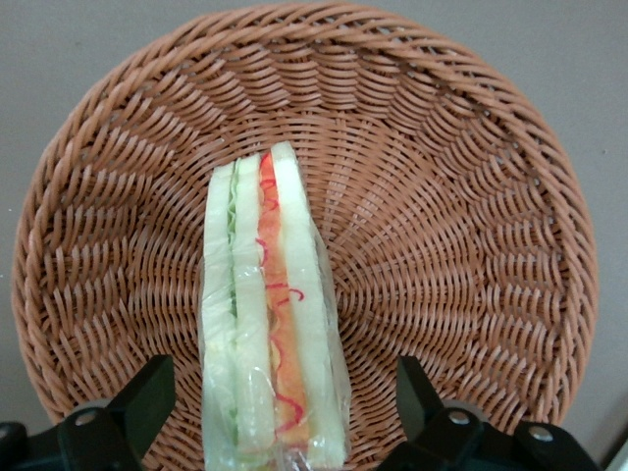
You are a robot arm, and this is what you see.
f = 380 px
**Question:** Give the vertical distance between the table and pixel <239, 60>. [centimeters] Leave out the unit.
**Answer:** 4.6

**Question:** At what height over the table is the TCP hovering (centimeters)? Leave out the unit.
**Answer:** 8.6

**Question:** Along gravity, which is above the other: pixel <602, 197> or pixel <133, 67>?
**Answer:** pixel <133, 67>

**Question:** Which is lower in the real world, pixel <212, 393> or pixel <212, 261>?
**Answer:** pixel <212, 261>

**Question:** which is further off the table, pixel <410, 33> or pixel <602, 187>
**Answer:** pixel <410, 33>

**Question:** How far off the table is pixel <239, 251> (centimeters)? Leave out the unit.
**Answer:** 8.2

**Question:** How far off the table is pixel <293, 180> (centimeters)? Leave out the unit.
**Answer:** 5.9

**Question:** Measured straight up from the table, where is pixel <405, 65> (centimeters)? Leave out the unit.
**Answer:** 5.2

